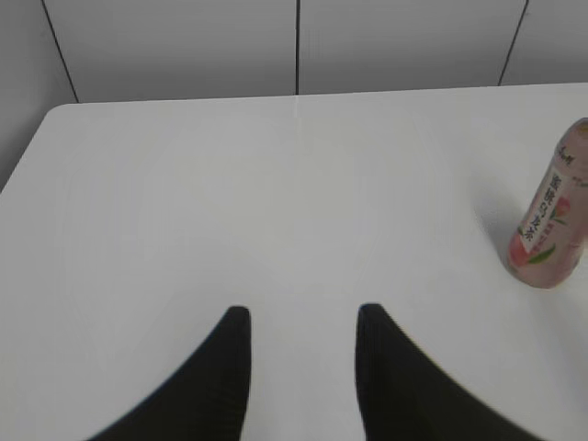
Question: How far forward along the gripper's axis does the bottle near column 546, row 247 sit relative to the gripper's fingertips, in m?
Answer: 0.293 meters

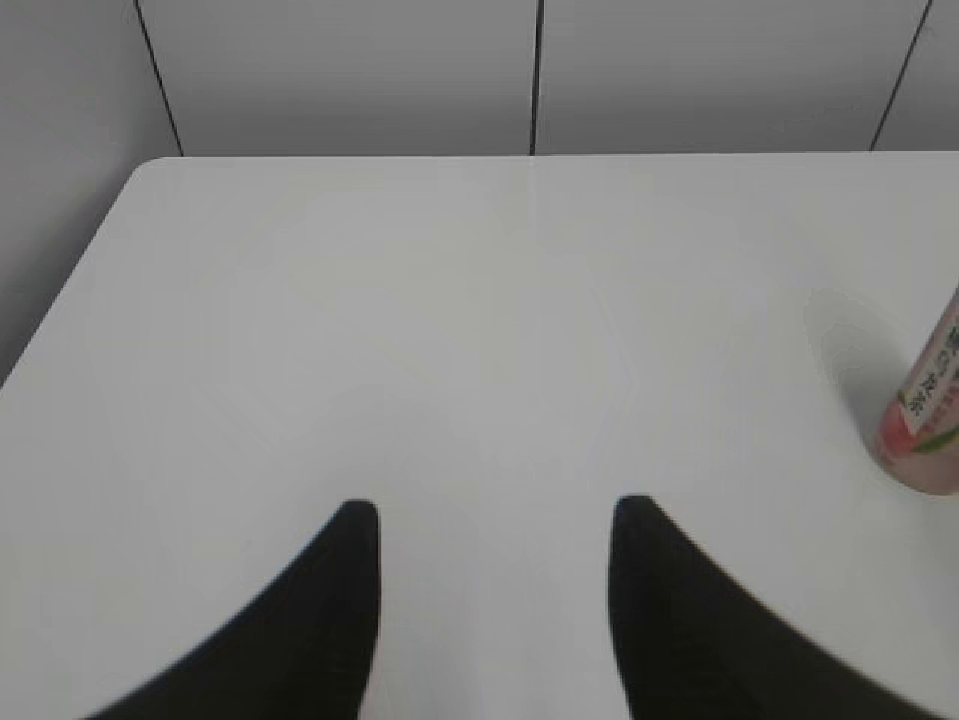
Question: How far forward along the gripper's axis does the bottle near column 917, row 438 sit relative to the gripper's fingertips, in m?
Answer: 0.285 meters

